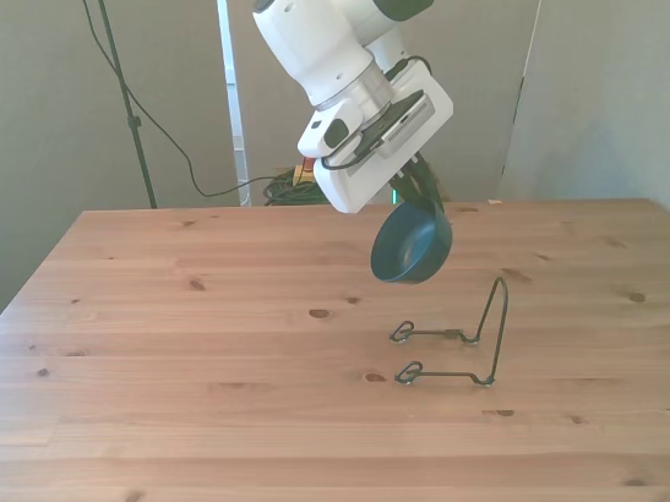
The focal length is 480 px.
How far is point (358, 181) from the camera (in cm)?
57.2
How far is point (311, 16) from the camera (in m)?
0.499
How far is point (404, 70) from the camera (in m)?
0.589
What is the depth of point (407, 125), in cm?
58.4
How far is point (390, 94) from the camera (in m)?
0.549
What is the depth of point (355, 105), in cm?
53.3
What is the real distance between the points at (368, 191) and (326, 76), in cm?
14.2
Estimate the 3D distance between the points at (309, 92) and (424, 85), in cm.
14.6
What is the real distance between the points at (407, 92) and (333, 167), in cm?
13.3
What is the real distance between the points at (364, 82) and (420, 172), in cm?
14.4
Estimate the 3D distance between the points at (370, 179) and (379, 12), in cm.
18.5
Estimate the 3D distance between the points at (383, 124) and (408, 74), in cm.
7.2
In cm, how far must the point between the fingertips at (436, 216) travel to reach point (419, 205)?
3.7
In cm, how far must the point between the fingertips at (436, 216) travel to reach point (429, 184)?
4.9
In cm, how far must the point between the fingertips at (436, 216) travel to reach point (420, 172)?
6.9
